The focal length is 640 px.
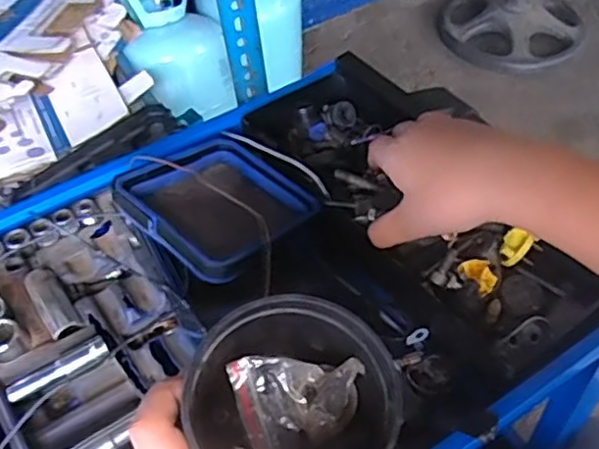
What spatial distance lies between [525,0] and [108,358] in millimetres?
1612

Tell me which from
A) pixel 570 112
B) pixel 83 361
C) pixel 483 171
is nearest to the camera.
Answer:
pixel 483 171

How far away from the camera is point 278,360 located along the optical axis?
1.157ft

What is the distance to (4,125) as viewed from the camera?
118.9cm

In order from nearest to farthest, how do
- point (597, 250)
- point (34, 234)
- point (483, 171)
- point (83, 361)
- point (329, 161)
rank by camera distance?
point (597, 250)
point (483, 171)
point (83, 361)
point (34, 234)
point (329, 161)

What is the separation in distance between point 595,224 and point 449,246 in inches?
5.17

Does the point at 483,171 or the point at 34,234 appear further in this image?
the point at 34,234

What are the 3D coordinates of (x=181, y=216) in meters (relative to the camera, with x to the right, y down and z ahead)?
(-0.084, -0.005, 0.472)

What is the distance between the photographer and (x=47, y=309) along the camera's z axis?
1.499 ft

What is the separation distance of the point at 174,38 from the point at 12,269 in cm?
93.1

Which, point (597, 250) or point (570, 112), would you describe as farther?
point (570, 112)

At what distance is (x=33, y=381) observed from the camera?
0.421 m

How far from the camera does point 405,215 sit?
412 millimetres

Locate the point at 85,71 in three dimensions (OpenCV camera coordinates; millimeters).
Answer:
(-388, -279, 1231)

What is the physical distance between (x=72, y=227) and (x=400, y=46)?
1391mm

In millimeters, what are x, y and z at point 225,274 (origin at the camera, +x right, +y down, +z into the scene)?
(-48, 34, 428)

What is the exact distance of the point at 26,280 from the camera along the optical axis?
47.1 centimetres

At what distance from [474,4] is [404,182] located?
60.13 inches

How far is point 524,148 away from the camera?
1.160ft

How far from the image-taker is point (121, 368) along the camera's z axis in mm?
429

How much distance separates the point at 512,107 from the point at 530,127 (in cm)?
6.8

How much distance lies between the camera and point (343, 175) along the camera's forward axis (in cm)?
49.0

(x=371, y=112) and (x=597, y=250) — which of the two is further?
(x=371, y=112)
